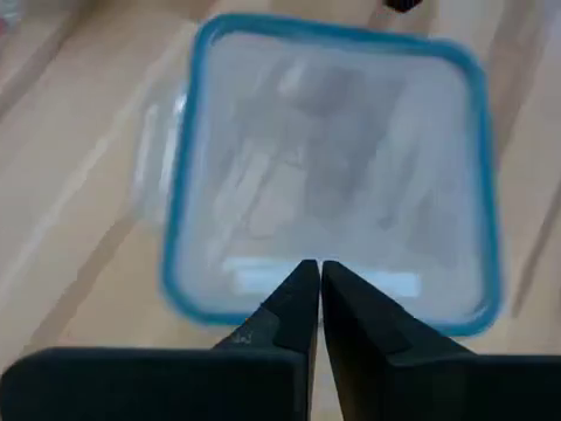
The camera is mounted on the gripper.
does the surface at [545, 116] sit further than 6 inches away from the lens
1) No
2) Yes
2
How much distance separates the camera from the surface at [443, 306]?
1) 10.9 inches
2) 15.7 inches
1
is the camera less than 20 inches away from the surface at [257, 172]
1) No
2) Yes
2
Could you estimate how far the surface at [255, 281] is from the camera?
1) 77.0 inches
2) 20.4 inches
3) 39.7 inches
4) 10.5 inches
4
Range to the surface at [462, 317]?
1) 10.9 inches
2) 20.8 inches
1
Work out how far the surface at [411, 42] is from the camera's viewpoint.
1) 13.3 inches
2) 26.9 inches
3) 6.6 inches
1
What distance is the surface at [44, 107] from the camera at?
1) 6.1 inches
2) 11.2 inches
2
